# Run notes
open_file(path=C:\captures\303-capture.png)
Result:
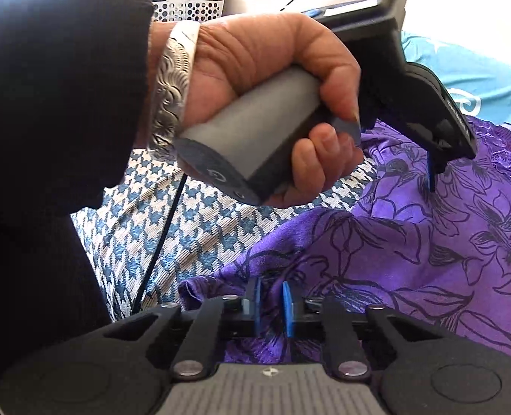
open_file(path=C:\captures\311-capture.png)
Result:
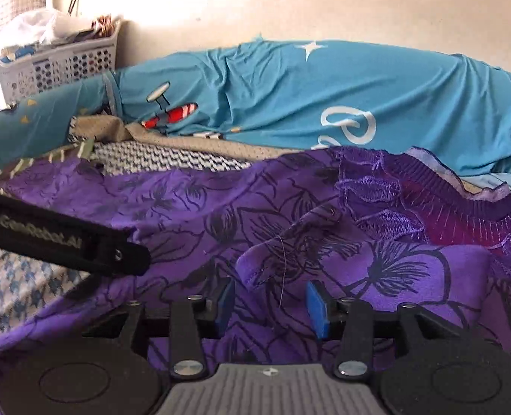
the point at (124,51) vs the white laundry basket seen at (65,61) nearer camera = The white laundry basket seen at (65,61)
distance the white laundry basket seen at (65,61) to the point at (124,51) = 20.3 centimetres
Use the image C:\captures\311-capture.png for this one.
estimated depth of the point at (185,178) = 29.3 centimetres
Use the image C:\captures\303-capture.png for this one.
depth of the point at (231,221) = 21.9 centimetres
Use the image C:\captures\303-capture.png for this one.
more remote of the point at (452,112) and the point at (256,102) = The point at (452,112)
